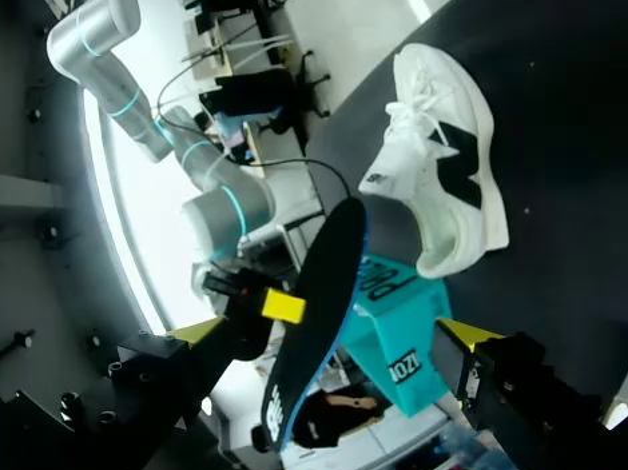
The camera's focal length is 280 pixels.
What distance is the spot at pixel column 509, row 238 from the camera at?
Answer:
I'd estimate 30.0cm.
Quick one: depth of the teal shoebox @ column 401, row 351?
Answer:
Estimated at 46.3cm.
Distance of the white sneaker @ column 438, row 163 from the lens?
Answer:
Somewhere near 27.4cm.
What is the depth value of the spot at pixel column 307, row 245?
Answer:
Roughly 345.6cm from the viewpoint.
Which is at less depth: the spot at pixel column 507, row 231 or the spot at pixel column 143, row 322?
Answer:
The spot at pixel column 507, row 231.
